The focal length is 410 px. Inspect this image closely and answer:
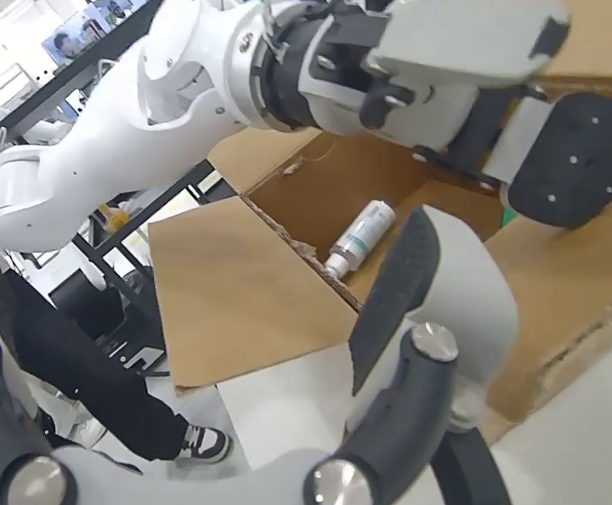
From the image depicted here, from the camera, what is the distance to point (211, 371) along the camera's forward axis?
0.809ft

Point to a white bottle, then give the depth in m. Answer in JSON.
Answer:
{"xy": [362, 234], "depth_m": 0.537}

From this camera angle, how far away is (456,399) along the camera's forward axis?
8.8 cm

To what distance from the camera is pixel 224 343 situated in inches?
10.48

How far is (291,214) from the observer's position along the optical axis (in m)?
0.549

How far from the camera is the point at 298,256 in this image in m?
0.345

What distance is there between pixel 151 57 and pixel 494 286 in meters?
0.266

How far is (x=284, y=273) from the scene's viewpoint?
0.323 metres

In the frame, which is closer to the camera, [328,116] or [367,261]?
[328,116]

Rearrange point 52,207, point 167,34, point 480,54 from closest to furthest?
point 480,54 < point 167,34 < point 52,207

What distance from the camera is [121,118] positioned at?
295 millimetres

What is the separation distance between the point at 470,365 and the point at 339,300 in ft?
0.649

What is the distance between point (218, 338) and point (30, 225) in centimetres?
24.5

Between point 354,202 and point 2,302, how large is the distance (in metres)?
0.517

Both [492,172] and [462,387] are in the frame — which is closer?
[462,387]

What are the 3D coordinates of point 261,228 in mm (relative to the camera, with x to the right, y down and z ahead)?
(-45, -18, 411)

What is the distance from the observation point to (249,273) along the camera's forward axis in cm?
33.3

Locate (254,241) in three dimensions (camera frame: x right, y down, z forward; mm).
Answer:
(-48, -5, 384)
